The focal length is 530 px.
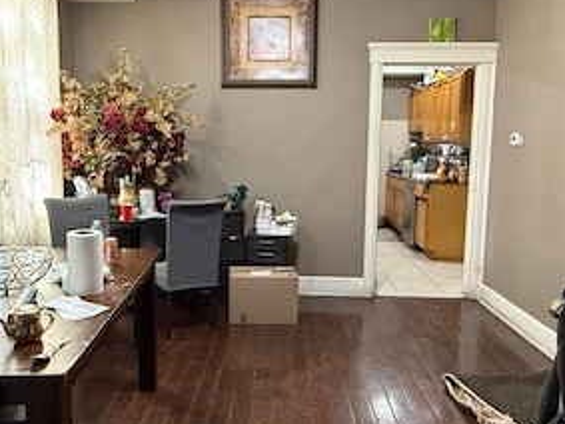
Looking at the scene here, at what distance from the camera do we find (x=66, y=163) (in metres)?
3.96

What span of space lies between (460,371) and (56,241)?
255 cm

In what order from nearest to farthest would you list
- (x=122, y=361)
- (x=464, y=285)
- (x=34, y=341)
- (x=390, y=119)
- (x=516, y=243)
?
(x=34, y=341) → (x=122, y=361) → (x=516, y=243) → (x=464, y=285) → (x=390, y=119)

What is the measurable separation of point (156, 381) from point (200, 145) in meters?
2.16

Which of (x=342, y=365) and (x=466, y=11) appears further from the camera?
(x=466, y=11)

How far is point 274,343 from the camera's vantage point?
348 centimetres

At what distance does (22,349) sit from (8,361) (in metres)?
0.07

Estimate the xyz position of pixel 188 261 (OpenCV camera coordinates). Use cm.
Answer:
(-64, 32, 345)

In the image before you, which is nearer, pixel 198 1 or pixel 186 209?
pixel 186 209

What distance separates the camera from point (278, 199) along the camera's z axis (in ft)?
14.7

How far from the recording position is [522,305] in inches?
149

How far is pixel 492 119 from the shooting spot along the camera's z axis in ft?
14.0

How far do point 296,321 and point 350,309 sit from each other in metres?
0.58

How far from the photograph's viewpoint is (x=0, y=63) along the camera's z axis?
301cm

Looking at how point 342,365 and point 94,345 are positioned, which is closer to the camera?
point 94,345

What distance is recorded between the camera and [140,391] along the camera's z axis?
2.75 meters

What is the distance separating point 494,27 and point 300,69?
1555 mm

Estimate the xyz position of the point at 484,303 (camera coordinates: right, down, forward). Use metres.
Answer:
(1.61, 0.74, 4.38)

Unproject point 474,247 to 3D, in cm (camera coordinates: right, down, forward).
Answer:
(157, 29, 449)

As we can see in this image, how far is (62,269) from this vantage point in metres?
2.11

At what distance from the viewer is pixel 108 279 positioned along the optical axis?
2018mm

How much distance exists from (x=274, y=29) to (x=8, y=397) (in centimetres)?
363

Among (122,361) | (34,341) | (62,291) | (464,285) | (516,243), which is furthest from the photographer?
(464,285)
